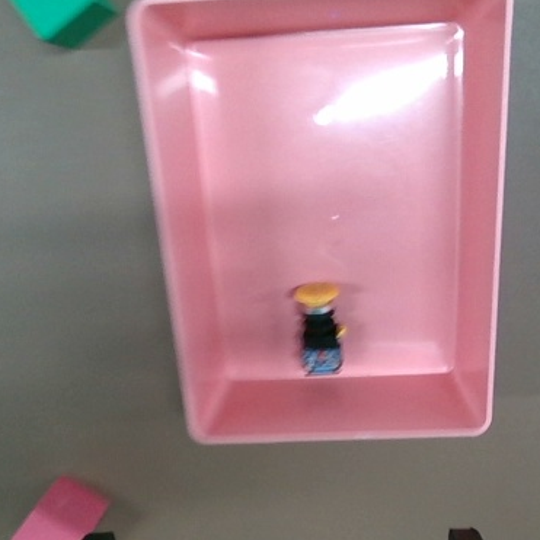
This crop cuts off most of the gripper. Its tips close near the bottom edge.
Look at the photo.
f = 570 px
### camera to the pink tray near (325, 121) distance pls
464 mm

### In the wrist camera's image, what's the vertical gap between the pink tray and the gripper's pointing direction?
up: 199 mm

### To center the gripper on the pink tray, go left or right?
right

